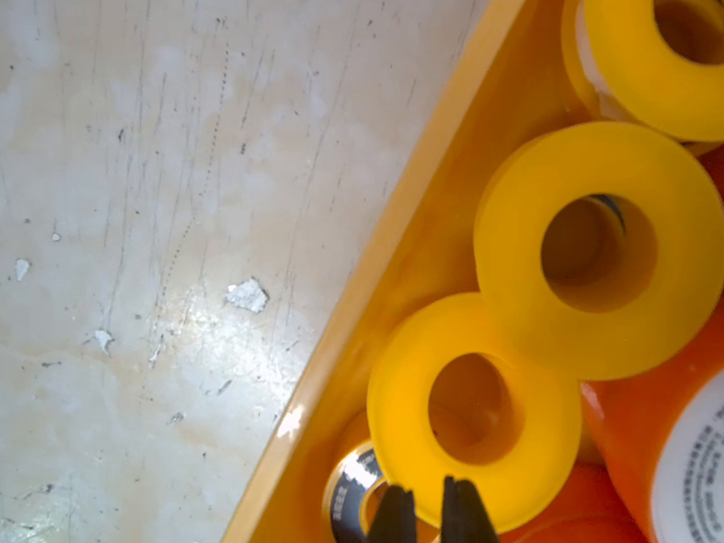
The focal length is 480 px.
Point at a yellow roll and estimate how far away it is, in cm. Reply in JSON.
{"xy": [604, 318], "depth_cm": 12.0}
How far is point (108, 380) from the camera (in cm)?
17.5
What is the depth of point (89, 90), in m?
0.160
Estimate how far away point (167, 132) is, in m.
0.161
